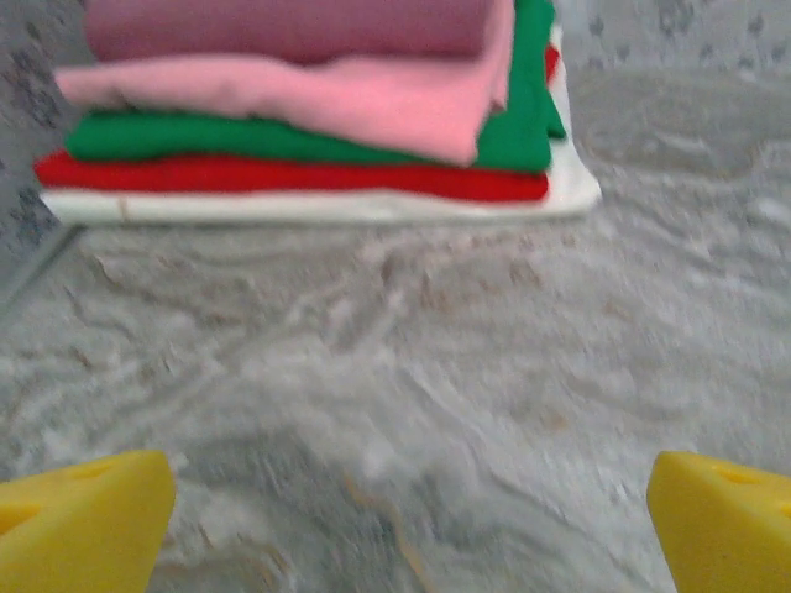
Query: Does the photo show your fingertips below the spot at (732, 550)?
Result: No.
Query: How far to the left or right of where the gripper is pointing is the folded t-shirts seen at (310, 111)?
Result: 4.4 cm to the left.
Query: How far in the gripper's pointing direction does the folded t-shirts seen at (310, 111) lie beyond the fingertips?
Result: Close to 16.1 cm.
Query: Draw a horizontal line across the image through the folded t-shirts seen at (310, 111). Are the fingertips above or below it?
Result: In the image, the fingertips are below the folded t-shirts seen at (310, 111).
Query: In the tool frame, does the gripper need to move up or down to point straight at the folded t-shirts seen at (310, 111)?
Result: It's up.
